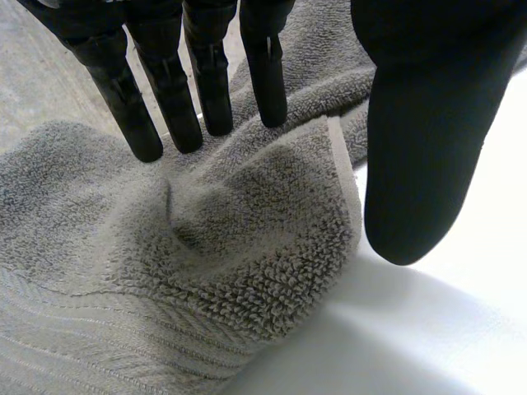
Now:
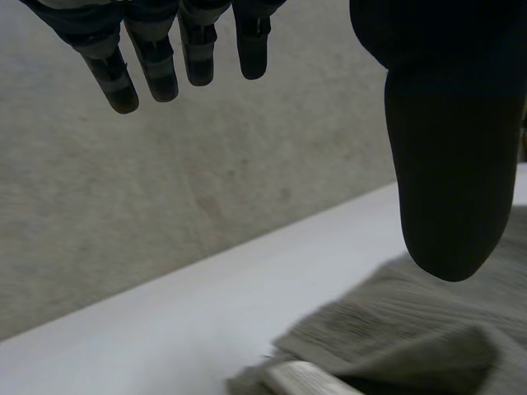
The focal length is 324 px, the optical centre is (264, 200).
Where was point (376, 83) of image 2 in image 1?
out of view
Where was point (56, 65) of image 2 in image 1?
out of view
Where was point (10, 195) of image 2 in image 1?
out of view
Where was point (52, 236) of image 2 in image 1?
out of view
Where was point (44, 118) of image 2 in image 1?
out of view
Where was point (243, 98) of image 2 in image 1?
out of view
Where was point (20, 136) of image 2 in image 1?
out of view
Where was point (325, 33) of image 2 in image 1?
out of view
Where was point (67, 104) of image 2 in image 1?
out of view
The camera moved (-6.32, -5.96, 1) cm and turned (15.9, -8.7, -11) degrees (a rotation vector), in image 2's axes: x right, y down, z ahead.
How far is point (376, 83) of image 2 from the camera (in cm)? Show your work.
Same point in image 1: out of view, so can't triangulate
Depth ~ 85.6 cm
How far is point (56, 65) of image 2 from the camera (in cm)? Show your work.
Same point in image 1: out of view, so can't triangulate
Depth ~ 54.5 cm
